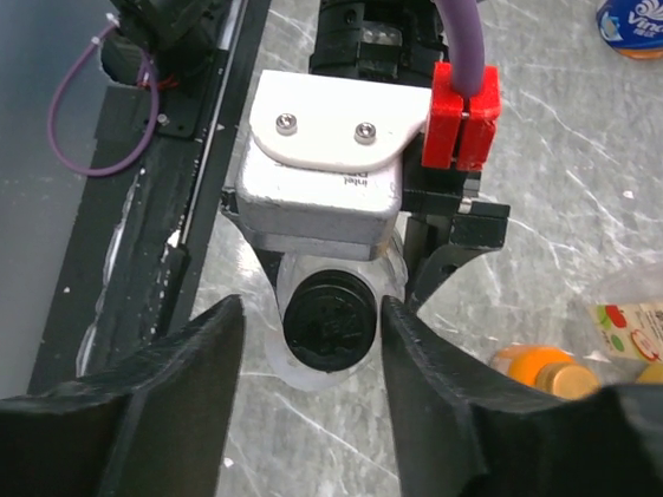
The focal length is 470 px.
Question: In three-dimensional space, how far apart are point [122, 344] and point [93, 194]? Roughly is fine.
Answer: About 17 centimetres

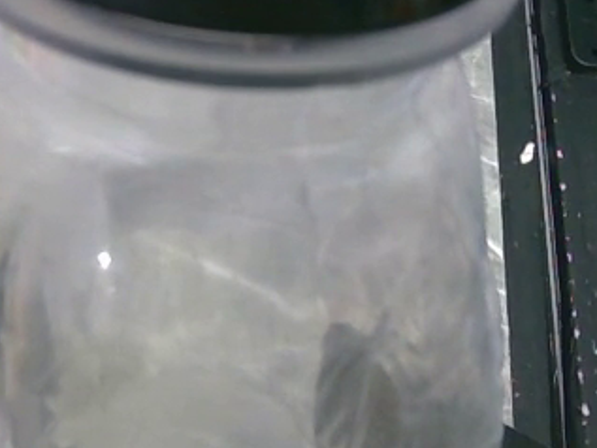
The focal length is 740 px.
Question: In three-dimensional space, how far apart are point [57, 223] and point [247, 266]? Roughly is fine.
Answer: About 2 centimetres

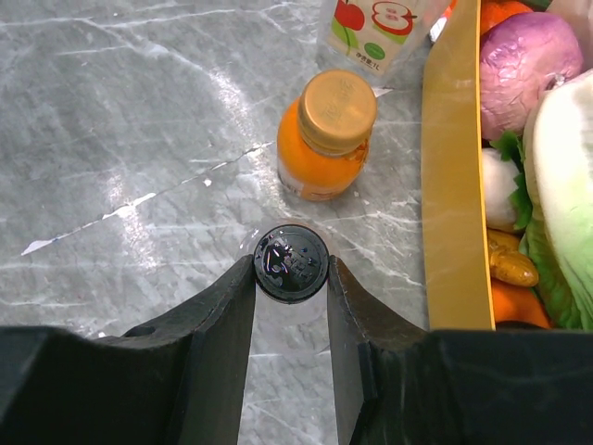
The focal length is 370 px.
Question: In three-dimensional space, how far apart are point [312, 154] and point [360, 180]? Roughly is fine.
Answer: About 10 centimetres

